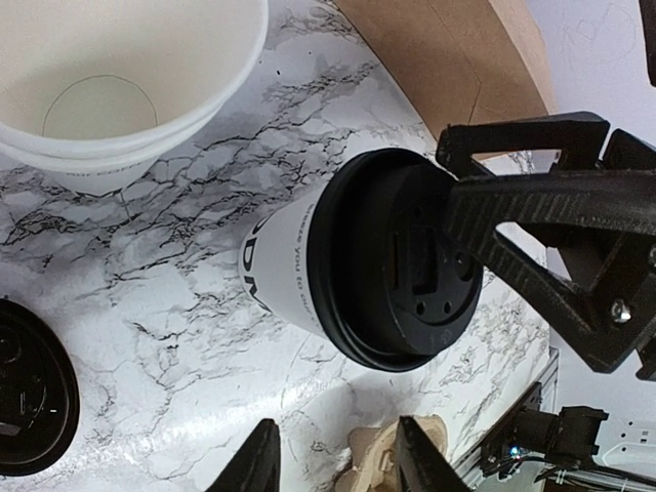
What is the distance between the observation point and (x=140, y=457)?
0.515 ft

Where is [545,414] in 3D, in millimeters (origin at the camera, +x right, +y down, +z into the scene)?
(308, 236, 403)

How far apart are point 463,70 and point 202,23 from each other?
0.773ft

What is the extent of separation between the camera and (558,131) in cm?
11.5

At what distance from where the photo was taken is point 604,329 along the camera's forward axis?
0.082m

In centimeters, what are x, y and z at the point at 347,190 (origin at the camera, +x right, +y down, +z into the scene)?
(0.5, -2.1, 11.5)

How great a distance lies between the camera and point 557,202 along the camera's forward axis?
75 mm

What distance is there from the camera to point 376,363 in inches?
4.60

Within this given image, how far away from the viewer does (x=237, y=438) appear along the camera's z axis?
194mm

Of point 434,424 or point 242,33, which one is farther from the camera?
point 434,424

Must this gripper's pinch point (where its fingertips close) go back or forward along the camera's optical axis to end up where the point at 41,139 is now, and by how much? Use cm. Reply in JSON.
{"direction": "back", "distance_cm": 4.4}

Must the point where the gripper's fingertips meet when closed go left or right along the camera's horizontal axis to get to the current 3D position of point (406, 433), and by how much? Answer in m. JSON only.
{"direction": "right", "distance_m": 0.018}

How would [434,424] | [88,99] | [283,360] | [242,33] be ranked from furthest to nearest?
[434,424]
[283,360]
[88,99]
[242,33]

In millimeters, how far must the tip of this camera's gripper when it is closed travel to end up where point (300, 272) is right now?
53

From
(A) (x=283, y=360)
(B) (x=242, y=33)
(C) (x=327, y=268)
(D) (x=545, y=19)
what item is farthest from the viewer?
(D) (x=545, y=19)

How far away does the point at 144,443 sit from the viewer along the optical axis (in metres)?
0.159

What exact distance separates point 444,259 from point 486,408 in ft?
1.150

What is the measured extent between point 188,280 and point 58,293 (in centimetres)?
7.5

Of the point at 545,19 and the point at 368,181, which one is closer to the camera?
the point at 368,181

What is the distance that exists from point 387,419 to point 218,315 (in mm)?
175

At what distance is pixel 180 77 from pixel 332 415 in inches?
9.27

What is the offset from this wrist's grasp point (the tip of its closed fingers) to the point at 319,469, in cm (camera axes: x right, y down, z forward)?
(-1.3, 11.3, 13.7)

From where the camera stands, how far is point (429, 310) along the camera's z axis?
4.81 inches

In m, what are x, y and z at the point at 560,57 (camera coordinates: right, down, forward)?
(0.416, -0.358, 0.475)

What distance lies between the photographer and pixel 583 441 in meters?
0.318

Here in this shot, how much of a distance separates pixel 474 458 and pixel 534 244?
325mm
